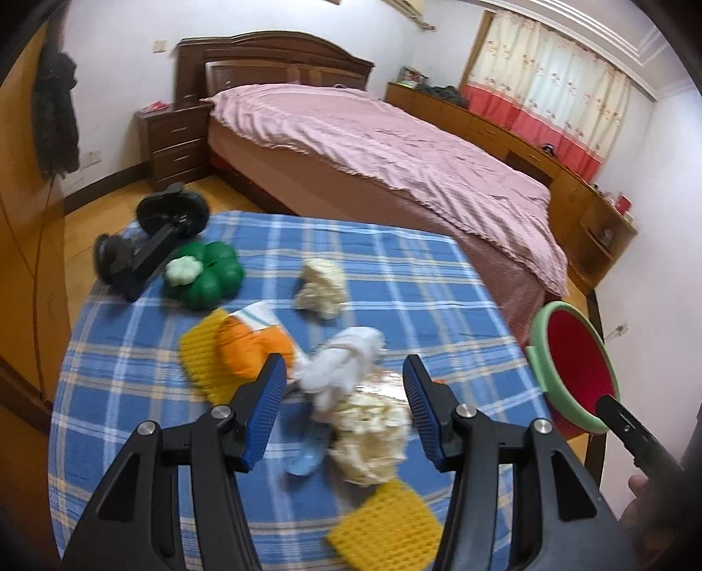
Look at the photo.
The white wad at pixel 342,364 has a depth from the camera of 196 millimetres.
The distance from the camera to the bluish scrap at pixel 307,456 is 179 millimetres.
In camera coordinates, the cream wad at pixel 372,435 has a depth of 169 millimetres.
